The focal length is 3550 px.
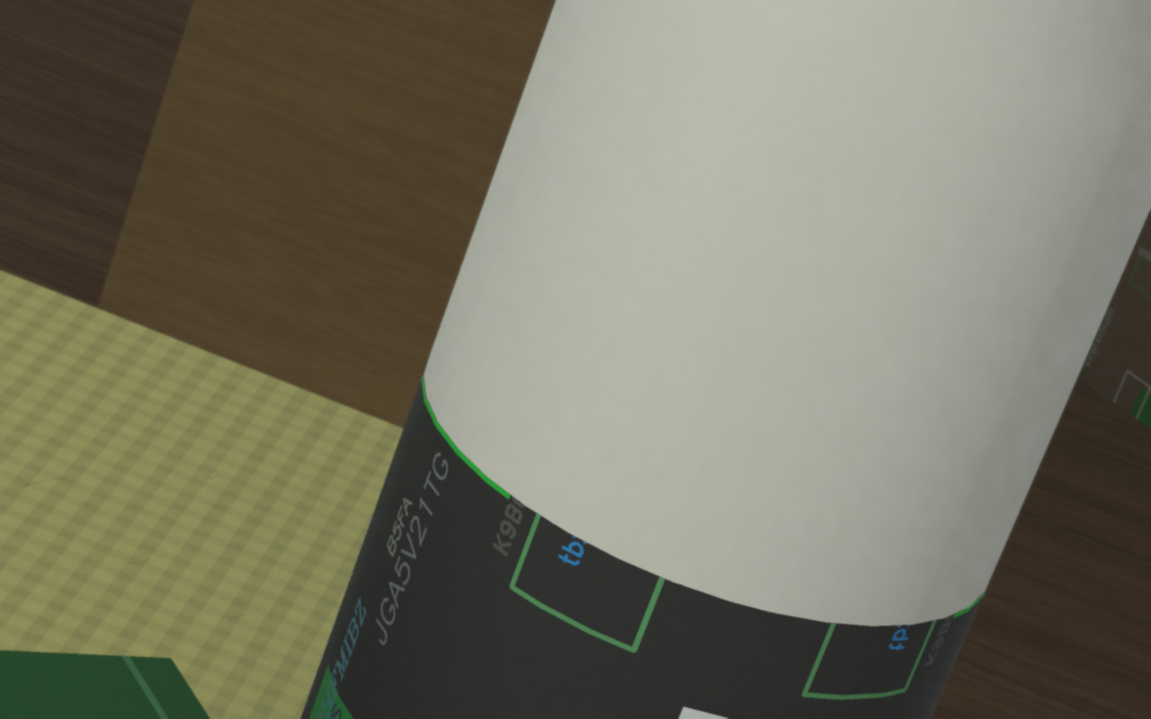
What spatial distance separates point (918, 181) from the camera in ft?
1.495

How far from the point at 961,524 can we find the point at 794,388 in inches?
1.45

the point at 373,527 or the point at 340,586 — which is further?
the point at 340,586

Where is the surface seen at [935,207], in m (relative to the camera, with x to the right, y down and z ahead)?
(0.046, -0.020, 0.457)

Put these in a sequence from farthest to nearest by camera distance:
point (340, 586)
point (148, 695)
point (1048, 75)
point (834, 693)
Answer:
point (340, 586) > point (148, 695) > point (834, 693) > point (1048, 75)

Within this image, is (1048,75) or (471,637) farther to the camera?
(471,637)

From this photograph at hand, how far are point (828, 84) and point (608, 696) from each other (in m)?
0.092

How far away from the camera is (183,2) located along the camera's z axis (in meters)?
3.488

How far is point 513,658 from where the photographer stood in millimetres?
489

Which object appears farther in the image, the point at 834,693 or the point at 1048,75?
the point at 834,693

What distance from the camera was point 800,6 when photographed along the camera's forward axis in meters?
0.452

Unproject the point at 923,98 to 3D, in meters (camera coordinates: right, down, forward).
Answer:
(0.044, -0.033, 0.451)

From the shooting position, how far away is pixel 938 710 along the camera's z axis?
8.567 feet

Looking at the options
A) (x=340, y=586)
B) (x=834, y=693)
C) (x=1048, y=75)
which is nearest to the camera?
(x=1048, y=75)

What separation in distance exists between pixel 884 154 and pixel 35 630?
325mm

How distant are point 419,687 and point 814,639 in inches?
2.26

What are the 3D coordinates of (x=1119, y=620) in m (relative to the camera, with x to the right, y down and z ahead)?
(0.441, 0.212, 2.878)

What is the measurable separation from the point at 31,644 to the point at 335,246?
1399mm

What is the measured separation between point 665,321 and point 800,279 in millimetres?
19

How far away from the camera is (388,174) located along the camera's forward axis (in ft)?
6.881

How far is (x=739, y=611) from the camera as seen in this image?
1.573ft

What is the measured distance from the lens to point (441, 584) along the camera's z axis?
1.628 feet

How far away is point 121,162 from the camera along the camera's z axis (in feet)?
10.006
